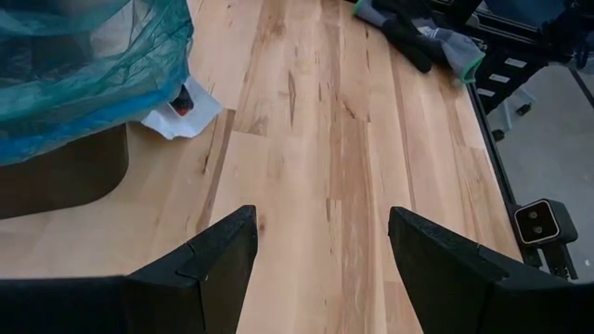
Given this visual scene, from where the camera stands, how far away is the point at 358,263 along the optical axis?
304mm

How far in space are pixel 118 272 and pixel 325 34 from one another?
438mm

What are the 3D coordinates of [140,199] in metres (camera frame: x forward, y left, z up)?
(0.285, 0.151, -0.028)

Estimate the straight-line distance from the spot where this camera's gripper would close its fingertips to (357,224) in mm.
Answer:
227

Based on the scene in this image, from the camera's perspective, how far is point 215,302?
0.068 meters

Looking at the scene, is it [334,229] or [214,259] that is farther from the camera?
[334,229]

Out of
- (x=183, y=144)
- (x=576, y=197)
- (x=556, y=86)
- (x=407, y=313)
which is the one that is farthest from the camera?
(x=556, y=86)

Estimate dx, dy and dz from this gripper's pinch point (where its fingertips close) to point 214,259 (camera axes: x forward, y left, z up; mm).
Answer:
(-43, 29, -1)

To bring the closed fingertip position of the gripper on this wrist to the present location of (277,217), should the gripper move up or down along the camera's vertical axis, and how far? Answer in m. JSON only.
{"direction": "down", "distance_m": 0.030}

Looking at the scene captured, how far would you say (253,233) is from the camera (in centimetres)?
9.9

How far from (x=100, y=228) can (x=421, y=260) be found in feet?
0.909

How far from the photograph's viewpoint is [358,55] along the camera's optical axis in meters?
0.486

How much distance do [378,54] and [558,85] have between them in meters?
2.506

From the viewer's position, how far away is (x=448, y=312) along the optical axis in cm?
7.3

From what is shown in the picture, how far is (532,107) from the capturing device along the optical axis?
1967 mm

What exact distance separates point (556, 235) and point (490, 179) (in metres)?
0.106

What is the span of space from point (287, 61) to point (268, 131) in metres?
0.134

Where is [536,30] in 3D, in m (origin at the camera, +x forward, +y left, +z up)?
(0.649, -0.518, 0.305)

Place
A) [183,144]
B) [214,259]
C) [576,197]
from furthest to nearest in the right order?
[576,197]
[183,144]
[214,259]

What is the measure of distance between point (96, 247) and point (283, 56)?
333mm

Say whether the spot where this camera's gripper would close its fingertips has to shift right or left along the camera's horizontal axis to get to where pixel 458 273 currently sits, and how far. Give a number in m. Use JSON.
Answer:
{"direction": "right", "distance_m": 0.026}

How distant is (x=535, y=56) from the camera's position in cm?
62.8

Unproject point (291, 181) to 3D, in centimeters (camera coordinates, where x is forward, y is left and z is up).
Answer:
(33.5, 0.8, -1.3)

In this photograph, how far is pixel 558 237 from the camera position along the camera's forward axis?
324 mm

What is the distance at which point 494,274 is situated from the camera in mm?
61
